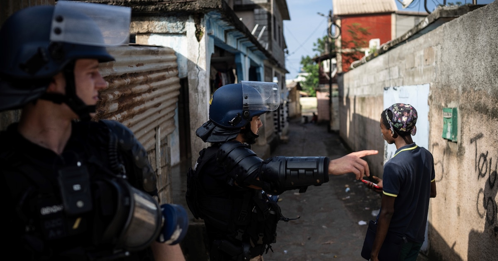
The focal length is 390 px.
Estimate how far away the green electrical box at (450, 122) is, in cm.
393.6
